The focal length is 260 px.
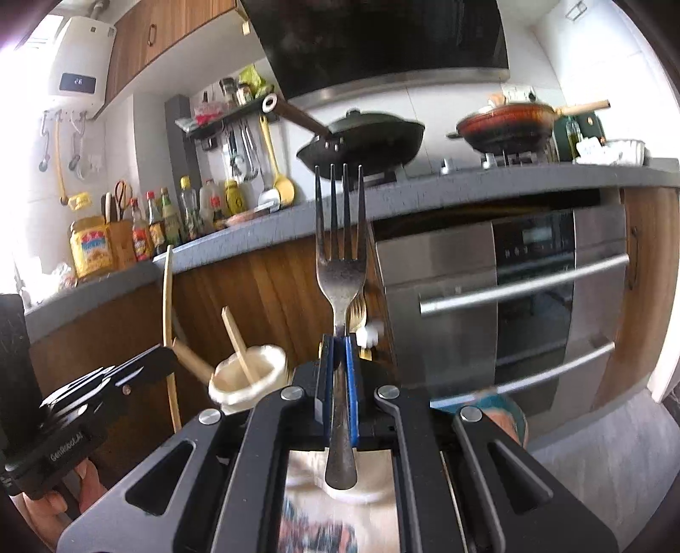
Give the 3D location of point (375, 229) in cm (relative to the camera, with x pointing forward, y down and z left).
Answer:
(43.0, -8.2, -6.4)

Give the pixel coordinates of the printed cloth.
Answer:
[323,532]

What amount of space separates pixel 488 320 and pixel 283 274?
14.98 inches

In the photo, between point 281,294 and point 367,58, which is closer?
point 281,294

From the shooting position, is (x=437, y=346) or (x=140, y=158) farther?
(x=140, y=158)

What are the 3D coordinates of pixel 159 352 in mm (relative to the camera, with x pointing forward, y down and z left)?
(127, 44, 107)

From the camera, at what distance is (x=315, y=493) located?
0.217m

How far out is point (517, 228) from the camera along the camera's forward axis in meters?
0.360

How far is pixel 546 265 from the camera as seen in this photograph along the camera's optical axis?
1.194ft

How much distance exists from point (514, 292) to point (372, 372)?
37.0 cm

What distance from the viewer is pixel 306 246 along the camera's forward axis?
16.93 inches

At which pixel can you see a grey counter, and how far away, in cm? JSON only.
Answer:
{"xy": [468, 183], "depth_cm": 33.1}

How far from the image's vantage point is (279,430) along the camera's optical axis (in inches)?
2.37

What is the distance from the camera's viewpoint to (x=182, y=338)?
21.29 inches

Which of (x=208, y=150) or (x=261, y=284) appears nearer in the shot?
(x=261, y=284)

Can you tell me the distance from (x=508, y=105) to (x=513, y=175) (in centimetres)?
32.6

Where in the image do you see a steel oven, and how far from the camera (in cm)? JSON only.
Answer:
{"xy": [531, 289], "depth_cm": 34.0}

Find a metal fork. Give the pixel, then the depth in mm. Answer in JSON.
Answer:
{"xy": [341, 278], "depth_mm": 133}

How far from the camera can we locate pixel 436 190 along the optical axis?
1.128 feet

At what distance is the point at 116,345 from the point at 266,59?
3.727ft

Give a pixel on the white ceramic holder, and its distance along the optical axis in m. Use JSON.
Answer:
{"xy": [249, 374], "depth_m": 0.253}

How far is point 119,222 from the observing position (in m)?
0.701
